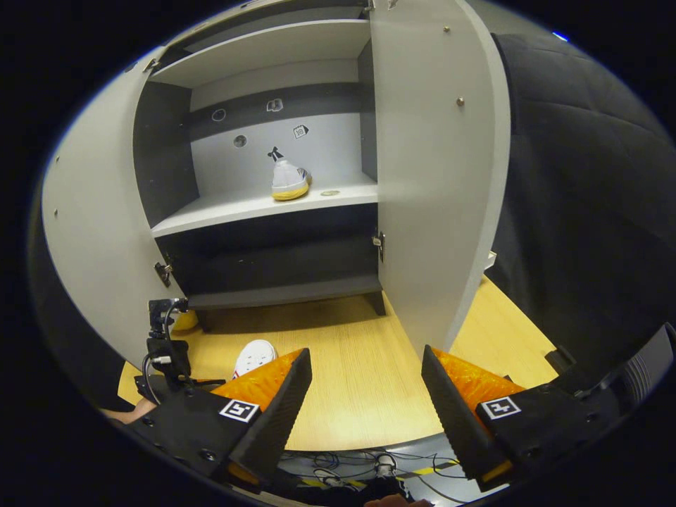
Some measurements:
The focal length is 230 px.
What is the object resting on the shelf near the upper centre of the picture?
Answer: A white and yellow shoe
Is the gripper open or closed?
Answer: The gripper is open.
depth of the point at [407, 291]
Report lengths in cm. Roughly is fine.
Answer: About 30 cm
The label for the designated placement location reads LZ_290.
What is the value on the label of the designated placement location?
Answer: LZ_290
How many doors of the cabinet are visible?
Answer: There are two cabinet doors visible.
